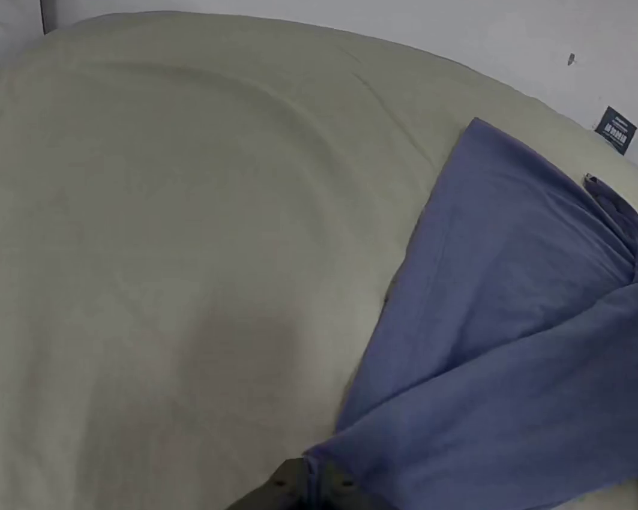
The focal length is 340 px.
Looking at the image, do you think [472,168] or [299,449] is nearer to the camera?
[299,449]

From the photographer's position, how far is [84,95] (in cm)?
28.7

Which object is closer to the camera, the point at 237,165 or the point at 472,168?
the point at 237,165

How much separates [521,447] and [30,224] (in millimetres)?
307

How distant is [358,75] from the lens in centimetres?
42.4

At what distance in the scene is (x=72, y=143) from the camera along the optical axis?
0.726 ft

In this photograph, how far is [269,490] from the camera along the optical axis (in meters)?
0.078

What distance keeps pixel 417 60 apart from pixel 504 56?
404 mm

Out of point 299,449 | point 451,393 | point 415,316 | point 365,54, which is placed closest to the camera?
point 299,449

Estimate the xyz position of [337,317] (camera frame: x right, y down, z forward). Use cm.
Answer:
(0.9, 2.9, 15.9)

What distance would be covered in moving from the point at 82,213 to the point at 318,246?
14.3 cm

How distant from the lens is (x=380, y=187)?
232 millimetres

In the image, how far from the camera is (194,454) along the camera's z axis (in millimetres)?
108

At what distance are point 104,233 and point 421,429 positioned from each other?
192 millimetres

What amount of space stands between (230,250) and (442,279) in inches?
4.72

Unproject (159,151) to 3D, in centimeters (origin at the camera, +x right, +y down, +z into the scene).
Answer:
(-11.1, -7.7, 22.1)

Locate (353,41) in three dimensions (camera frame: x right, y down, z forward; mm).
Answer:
(76, -482, 673)

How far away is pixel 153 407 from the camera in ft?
0.379

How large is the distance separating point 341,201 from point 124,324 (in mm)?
141

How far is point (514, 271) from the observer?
0.213m

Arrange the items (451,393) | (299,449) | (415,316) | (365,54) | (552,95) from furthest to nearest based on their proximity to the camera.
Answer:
(552,95) > (365,54) > (415,316) > (451,393) > (299,449)

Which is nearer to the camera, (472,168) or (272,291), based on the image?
(272,291)

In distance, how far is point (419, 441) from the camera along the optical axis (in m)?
0.129
